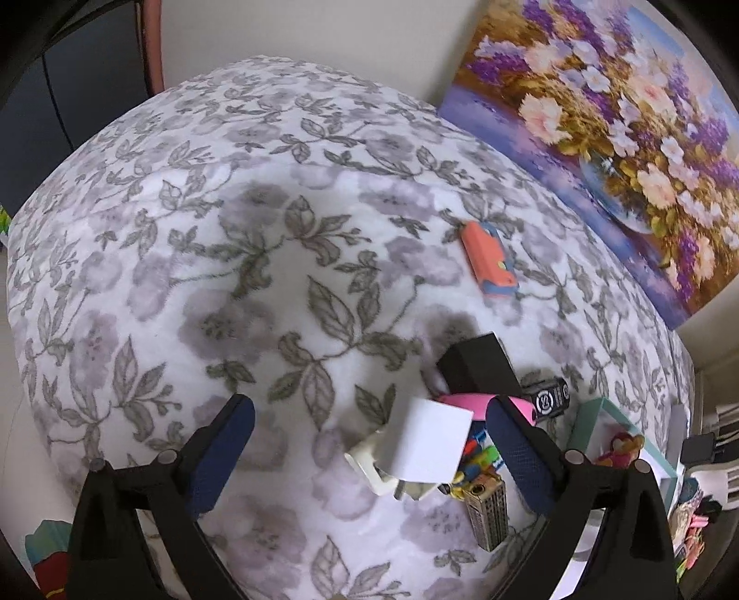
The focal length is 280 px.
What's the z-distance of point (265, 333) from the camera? 18.8 centimetres
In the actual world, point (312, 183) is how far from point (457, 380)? 21.6 centimetres
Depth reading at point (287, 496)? 14.8 centimetres
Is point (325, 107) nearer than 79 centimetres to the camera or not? Yes
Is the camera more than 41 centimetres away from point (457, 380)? No
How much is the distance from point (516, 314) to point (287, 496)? 23.5 centimetres
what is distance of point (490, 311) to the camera 23.0 centimetres
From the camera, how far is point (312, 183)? 24.8 centimetres
